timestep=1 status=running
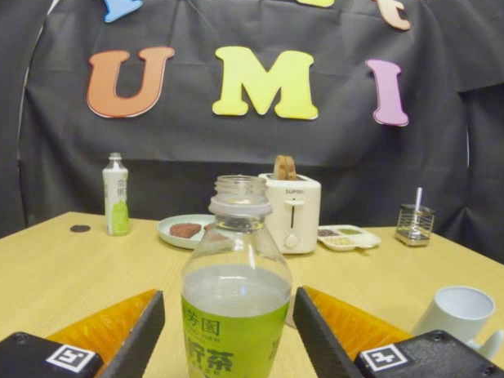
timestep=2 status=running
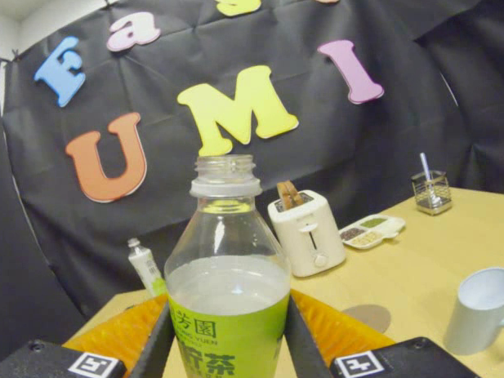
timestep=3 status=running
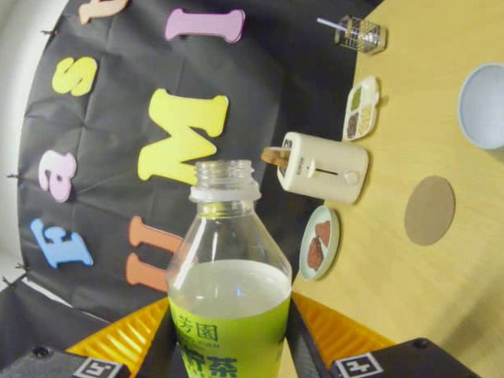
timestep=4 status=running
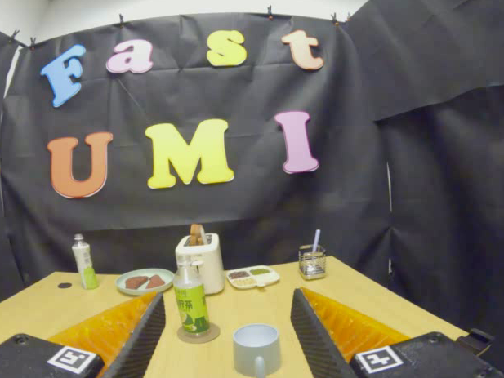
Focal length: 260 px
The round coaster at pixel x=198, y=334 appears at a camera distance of 46.3 centimetres.
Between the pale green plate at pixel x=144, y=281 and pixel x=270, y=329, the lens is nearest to pixel x=270, y=329.
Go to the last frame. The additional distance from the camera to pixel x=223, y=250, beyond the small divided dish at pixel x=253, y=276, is 22.1 centimetres.
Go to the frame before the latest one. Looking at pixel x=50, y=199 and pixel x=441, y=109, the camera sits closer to pixel x=441, y=109.
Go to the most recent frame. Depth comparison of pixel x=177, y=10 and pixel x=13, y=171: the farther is pixel x=177, y=10.
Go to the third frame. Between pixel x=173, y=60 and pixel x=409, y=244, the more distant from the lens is pixel x=173, y=60.
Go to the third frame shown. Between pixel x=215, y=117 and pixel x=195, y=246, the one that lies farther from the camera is pixel x=215, y=117.
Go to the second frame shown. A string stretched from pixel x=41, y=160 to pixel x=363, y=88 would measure 121.9 centimetres.
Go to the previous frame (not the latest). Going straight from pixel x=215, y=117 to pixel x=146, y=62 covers 32.7 centimetres.
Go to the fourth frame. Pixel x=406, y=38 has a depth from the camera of 78.2 centimetres.
